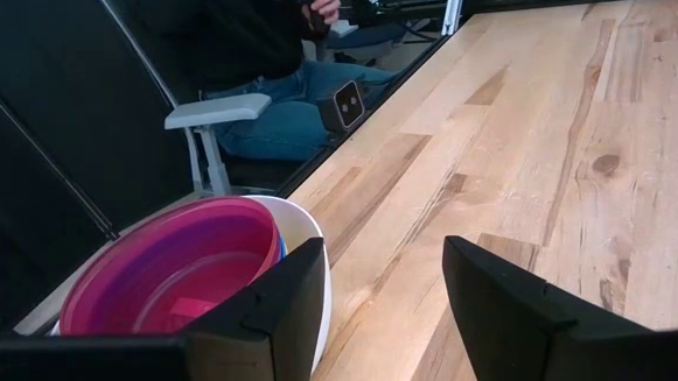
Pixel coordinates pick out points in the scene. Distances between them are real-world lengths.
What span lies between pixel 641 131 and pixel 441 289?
233 millimetres

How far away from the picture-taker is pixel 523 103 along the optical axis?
0.398 meters

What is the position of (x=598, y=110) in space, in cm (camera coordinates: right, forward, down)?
(24.9, 35.2, -7.7)

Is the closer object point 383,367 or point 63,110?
point 383,367

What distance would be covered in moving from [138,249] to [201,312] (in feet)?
0.227

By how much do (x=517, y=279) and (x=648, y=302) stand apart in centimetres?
18.5

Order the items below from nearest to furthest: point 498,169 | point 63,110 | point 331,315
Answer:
point 331,315, point 498,169, point 63,110

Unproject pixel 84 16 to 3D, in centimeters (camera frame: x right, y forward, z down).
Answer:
(-51.3, 77.8, -35.1)

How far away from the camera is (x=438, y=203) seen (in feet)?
1.008

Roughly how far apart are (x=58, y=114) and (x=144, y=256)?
2.533 ft

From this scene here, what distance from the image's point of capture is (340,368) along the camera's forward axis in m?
0.219

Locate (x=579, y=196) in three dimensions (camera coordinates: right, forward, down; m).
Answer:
(0.177, 0.272, 0.004)

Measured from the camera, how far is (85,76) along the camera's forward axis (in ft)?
2.691

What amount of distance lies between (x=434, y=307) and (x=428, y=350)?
29 mm

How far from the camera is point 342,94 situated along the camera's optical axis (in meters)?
0.414

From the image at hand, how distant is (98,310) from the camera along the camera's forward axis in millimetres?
230

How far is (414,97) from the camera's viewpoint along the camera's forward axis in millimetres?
476

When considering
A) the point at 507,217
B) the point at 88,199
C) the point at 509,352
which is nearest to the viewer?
the point at 509,352

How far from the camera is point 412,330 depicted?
0.225 m

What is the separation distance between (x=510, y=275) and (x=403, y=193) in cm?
25.2

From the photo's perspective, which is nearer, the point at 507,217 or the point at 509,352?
the point at 509,352

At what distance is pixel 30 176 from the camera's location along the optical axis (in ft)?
2.800

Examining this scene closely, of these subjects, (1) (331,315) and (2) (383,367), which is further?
(1) (331,315)
